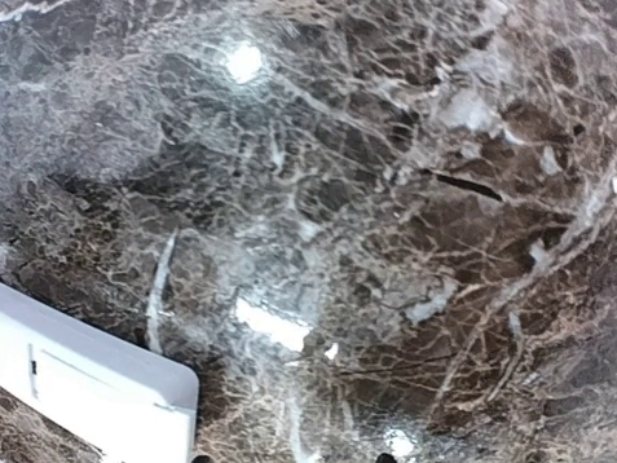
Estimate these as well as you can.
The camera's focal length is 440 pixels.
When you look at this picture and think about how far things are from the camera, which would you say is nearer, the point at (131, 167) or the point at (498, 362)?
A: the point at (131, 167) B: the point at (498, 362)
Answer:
B
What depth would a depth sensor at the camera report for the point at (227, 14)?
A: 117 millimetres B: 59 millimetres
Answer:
A
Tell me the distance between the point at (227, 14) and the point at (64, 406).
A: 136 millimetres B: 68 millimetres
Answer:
A
